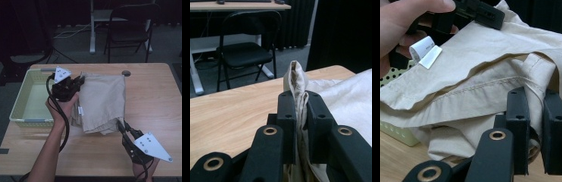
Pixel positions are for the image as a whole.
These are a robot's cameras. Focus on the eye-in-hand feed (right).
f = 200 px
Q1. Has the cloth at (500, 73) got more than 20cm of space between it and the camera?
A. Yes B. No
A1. B

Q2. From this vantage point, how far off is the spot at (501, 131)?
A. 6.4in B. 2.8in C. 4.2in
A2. B

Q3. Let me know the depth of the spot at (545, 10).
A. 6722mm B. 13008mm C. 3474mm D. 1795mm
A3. D

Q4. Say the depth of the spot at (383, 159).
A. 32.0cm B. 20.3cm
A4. A

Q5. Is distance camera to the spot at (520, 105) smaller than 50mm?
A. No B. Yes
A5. A

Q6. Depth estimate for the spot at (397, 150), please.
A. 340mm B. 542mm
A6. A

